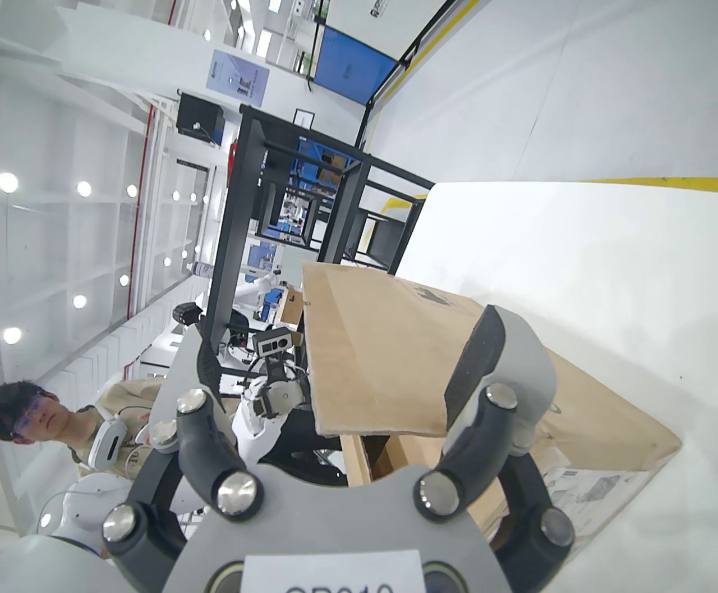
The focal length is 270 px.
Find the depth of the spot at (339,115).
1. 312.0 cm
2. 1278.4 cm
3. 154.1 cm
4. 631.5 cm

1. 312.0 cm

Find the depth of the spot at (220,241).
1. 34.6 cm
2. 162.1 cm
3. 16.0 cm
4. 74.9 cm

4. 74.9 cm

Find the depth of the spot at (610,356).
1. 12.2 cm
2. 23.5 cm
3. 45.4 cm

2. 23.5 cm

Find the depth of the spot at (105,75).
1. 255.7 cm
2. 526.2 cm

1. 255.7 cm

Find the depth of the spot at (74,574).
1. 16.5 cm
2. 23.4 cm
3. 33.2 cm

3. 33.2 cm

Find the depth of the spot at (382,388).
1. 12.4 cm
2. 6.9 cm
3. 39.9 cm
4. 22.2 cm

1. 12.4 cm

